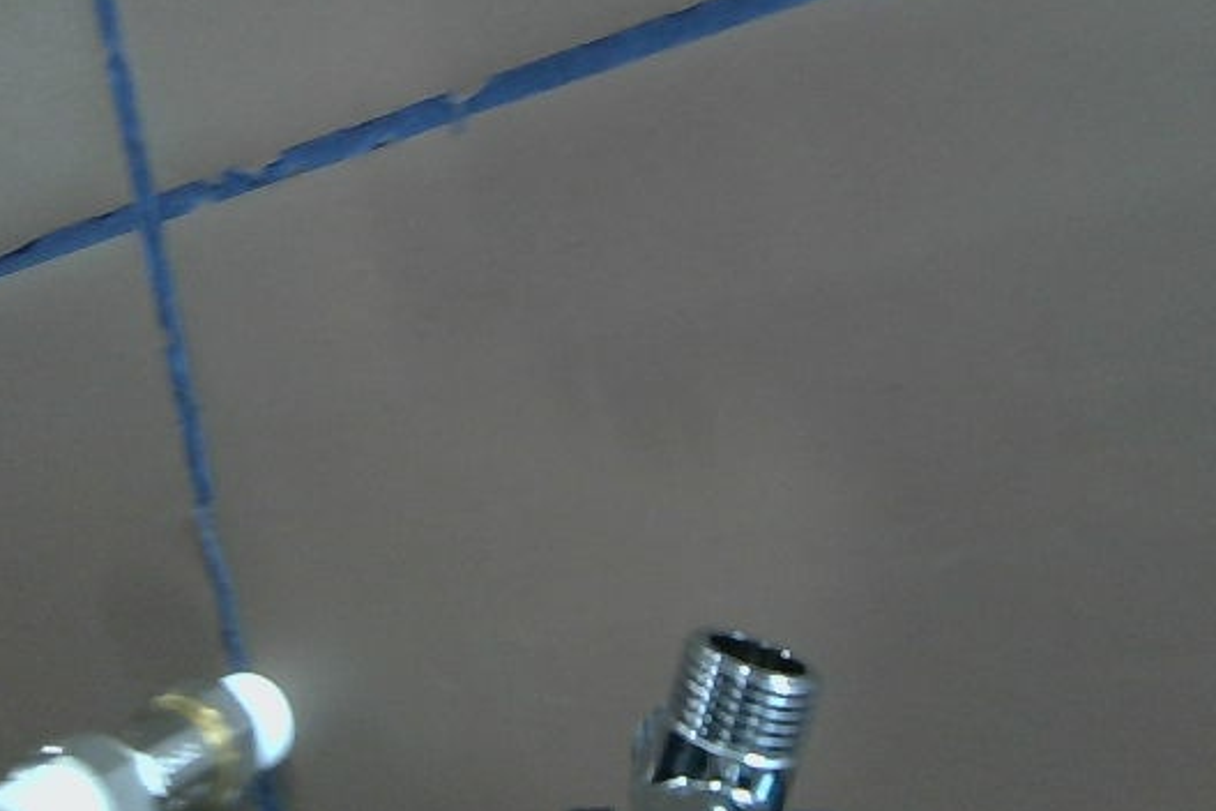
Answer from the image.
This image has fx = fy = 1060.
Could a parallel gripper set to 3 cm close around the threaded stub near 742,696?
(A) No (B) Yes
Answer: (B)
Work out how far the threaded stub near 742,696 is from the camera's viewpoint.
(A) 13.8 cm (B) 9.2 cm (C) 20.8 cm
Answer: (A)
